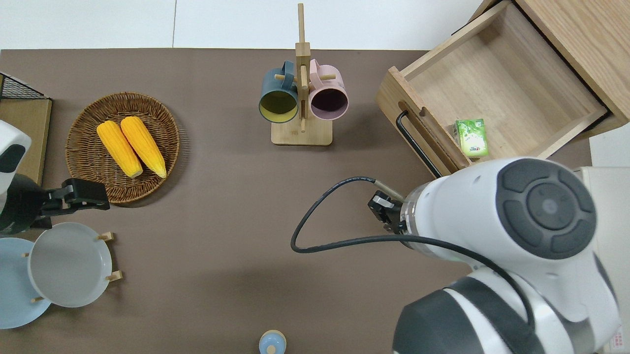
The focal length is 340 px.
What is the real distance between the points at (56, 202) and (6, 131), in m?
0.113
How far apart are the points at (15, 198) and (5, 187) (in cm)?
2.9
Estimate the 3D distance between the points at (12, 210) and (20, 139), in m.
0.081
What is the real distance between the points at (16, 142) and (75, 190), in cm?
9.5
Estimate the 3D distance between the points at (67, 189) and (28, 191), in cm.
4.0
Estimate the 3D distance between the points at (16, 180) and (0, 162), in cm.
5.4
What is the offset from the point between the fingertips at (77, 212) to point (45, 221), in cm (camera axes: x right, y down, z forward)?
-4.0, 1.2, -1.2
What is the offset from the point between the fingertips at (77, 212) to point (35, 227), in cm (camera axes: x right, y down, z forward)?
-3.7, 1.9, -3.2
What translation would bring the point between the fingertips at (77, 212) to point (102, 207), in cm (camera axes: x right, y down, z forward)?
4.9, -0.9, -1.7
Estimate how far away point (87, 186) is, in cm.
44.7
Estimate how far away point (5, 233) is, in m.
0.385
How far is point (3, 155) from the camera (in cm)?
33.8
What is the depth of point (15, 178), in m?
0.383
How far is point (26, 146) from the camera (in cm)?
35.8
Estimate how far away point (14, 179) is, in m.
0.379
